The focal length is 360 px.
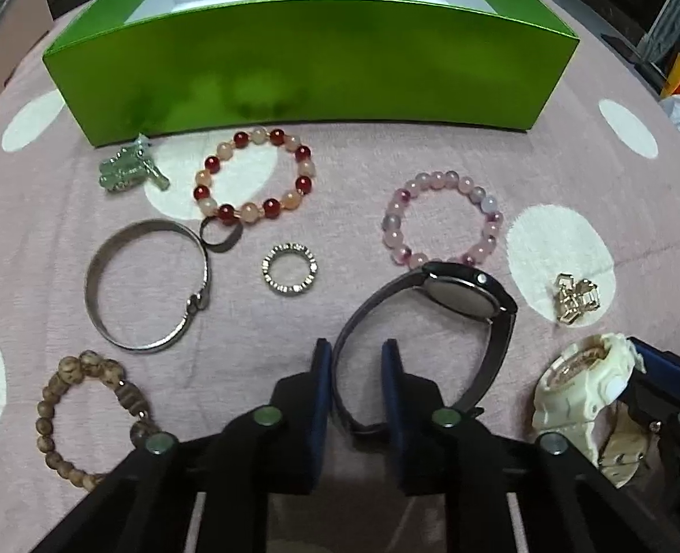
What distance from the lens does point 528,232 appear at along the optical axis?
15.8 centimetres

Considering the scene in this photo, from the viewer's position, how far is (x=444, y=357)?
133 millimetres

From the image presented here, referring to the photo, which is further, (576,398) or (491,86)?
(491,86)

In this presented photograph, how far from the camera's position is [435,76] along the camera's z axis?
15.1 cm

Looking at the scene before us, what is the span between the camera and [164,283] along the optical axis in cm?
13.9

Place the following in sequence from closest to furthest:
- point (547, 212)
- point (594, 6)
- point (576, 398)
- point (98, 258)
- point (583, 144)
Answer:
point (576, 398), point (98, 258), point (547, 212), point (583, 144), point (594, 6)

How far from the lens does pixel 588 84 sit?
228mm

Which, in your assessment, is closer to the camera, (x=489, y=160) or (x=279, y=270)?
(x=279, y=270)

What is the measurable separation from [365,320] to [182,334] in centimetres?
7.3

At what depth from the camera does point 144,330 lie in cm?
13.0

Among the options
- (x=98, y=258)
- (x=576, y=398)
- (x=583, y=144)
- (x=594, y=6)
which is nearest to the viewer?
(x=576, y=398)

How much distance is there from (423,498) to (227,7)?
0.676 ft

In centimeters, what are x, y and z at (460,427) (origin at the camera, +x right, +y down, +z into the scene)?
(2.8, 3.5, 7.4)

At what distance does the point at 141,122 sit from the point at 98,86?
0.034m

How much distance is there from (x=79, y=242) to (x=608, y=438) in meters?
0.274

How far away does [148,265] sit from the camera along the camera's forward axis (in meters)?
0.142

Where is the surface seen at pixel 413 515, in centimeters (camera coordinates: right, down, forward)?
(2.6, 8.9, 10.8)

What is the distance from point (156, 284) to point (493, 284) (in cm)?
13.4

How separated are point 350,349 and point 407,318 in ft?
0.086

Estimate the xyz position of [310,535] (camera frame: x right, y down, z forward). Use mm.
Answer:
(-12, 94, 103)

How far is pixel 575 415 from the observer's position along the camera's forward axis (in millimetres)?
92

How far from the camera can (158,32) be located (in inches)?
4.41

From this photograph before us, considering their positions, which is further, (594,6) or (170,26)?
(594,6)
